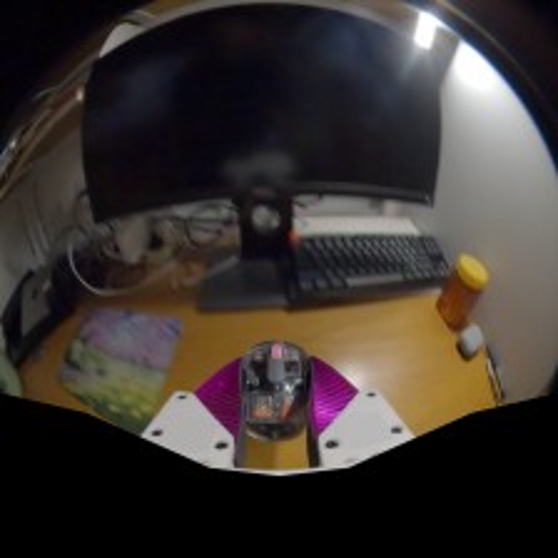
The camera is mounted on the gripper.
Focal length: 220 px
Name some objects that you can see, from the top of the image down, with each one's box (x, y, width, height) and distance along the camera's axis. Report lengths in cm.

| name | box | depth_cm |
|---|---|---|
| black electronic device | [237, 187, 57, 72] | 38.6 |
| white cable | [67, 232, 110, 64] | 43.8 |
| black keyboard | [289, 234, 162, 70] | 36.0 |
| white cable | [182, 257, 57, 29] | 43.6 |
| colorful mouse pad | [60, 309, 122, 124] | 25.9 |

